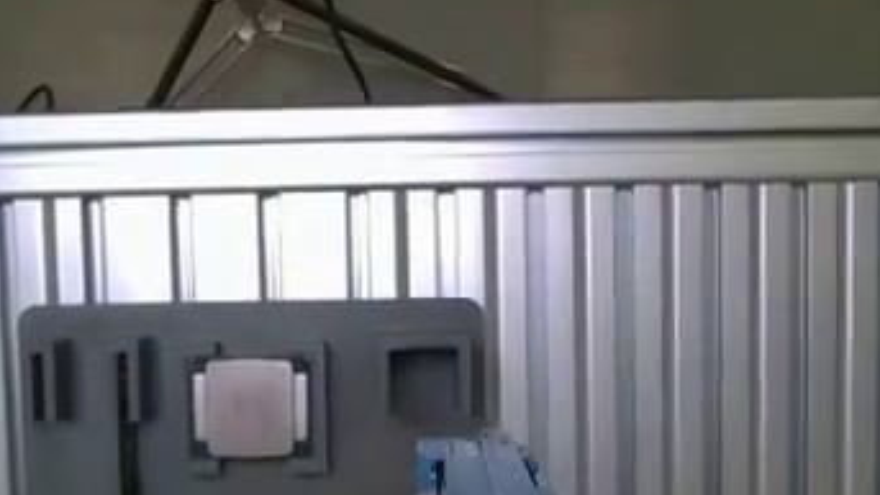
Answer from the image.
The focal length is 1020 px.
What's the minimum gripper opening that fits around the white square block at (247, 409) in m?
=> 0.045 m.
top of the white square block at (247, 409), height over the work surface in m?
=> 0.022 m.
